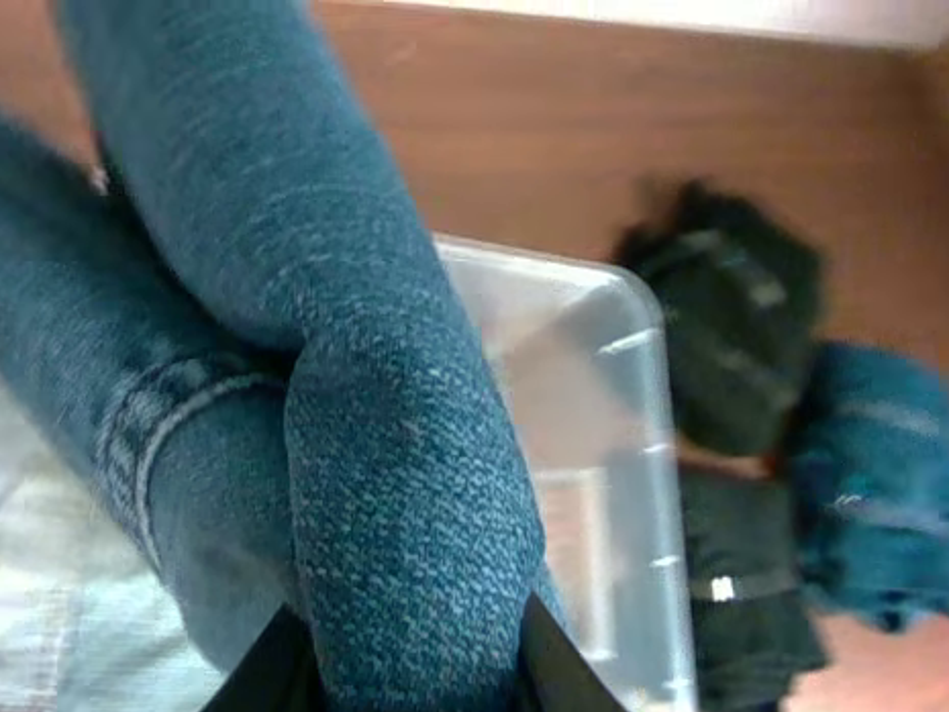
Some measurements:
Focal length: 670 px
Q1. Test item: indicate whether the container seen at (631, 411) is located left or right of the gripper.
A1. right

Q2. Can you tell how far the container seen at (631, 411) is from the camera in centimeters? Digits only.
A2. 31.8

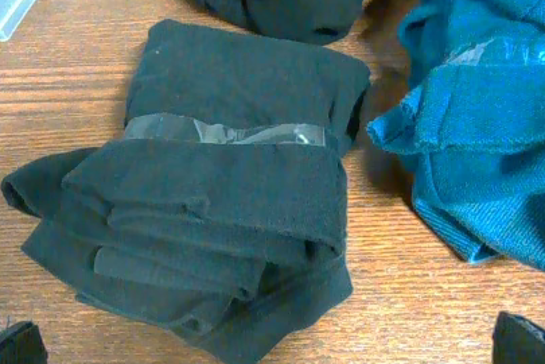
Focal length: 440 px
Q3. Test item: indicate whether the folded black garment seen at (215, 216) is located left or right of the gripper.
A3. left

Q4. Can you tell how far the folded black garment is from the camera in centimeters? Digits only.
A4. 15.8

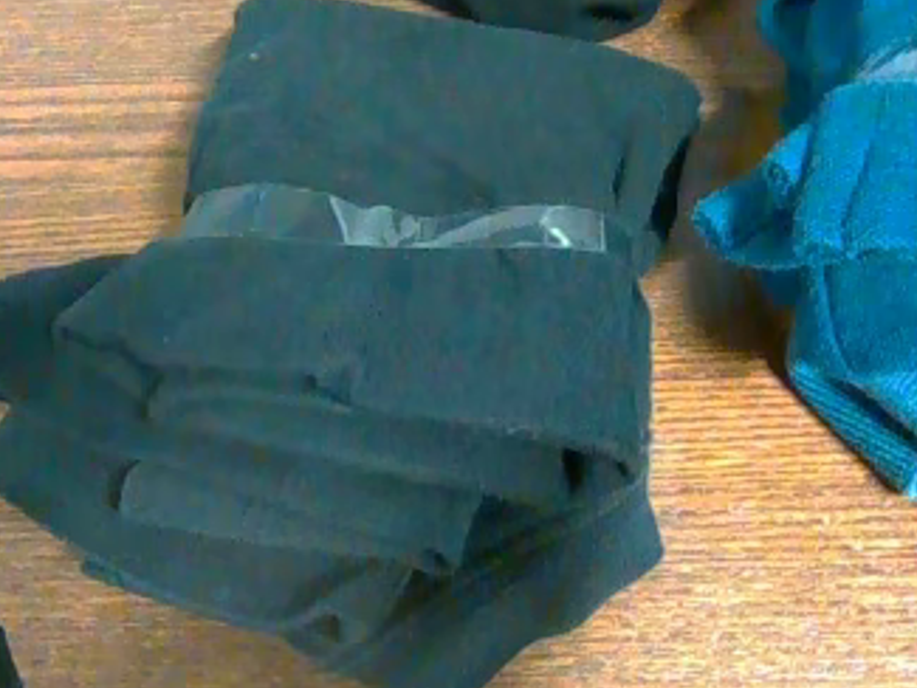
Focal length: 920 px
Q5. Test item: indicate whether the folded black garment seen at (376, 427) is located left or right of the gripper.
A5. left

Q6. Can you tell how far the folded black garment seen at (376, 427) is from the camera in centimeters? Digits only.
A6. 16.3

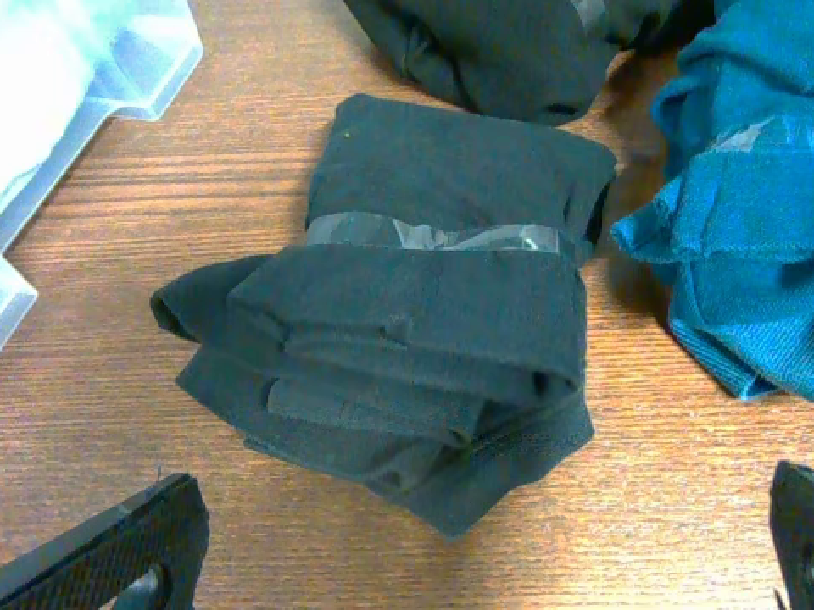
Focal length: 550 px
Q7. Test item: indicate whether the folded black garment seen at (418, 339) is located left or right of the gripper.
A7. left

Q8. Can you tell how far the folded black garment seen at (418, 339) is from the camera in centimeters? Digits only.
A8. 15.9

